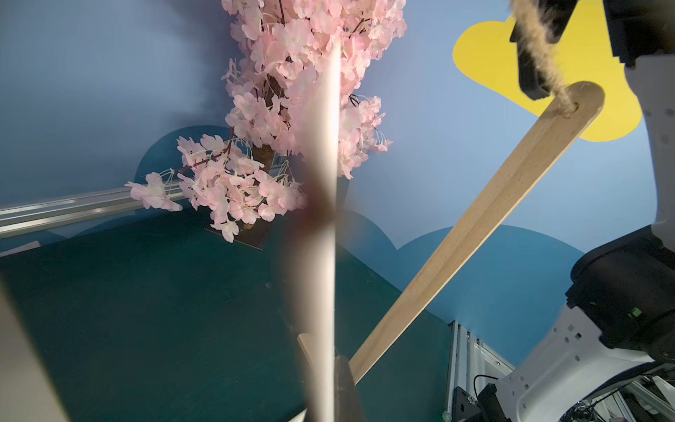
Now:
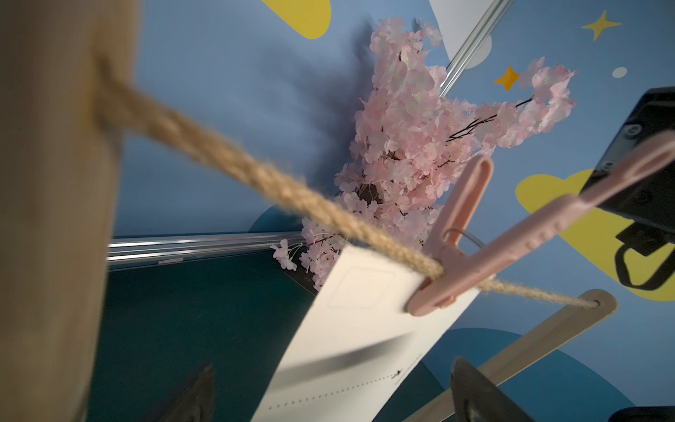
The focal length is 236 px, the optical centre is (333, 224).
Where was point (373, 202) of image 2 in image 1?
[274, 98]
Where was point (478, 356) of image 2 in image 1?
hidden
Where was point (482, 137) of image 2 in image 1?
out of view
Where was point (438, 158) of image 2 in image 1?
[347, 16]
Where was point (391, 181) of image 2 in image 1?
[289, 61]
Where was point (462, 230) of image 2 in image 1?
moved
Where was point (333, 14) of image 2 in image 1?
out of view
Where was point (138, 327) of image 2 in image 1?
out of view
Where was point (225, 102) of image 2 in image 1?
out of view
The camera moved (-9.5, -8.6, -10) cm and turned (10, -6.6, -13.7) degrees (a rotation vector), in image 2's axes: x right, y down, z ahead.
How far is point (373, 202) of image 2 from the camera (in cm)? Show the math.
In image 1: (274, 98)
Lens distortion: small, but non-square pixels can throw off triangulation
Depth ~ 50.9 cm
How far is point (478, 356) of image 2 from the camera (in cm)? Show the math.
In image 1: hidden, so can't triangulate
Depth ~ 66.8 cm
